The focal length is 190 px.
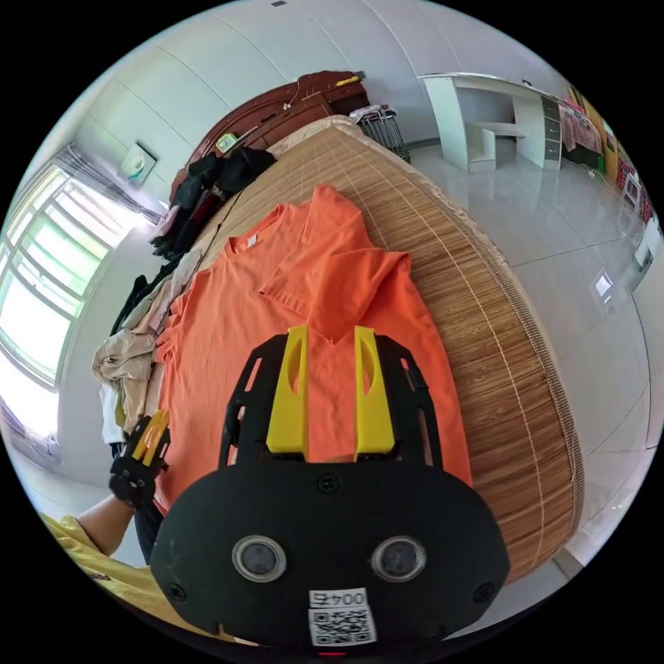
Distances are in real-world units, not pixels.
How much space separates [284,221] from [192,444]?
536 mm

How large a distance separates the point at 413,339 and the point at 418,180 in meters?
0.34

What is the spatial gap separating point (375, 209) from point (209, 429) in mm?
485

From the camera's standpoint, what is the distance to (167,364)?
1.470 feet

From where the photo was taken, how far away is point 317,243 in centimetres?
31.6

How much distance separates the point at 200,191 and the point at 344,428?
1.79m

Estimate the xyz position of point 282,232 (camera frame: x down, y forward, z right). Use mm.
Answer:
(-248, 414, -115)

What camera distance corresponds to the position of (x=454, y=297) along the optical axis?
18.3 cm

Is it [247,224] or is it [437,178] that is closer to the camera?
[247,224]

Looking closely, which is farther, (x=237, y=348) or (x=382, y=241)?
(x=237, y=348)

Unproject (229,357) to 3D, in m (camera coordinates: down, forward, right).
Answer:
(0.037, 0.320, -0.182)

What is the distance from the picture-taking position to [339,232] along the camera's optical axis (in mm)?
281

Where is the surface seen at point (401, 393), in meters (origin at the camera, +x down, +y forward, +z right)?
(0.024, 0.077, 0.030)

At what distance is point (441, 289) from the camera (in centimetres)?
19.4

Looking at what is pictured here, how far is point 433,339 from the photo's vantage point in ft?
0.57

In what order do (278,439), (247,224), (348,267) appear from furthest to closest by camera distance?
1. (247,224)
2. (348,267)
3. (278,439)

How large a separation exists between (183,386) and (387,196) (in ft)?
1.97

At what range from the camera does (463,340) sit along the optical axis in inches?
6.42

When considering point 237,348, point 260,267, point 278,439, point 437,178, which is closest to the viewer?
point 278,439

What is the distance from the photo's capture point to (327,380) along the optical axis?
214 millimetres

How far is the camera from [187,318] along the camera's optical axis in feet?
1.56

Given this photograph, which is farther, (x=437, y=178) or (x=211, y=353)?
(x=437, y=178)

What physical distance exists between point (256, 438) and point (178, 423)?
1.467 ft
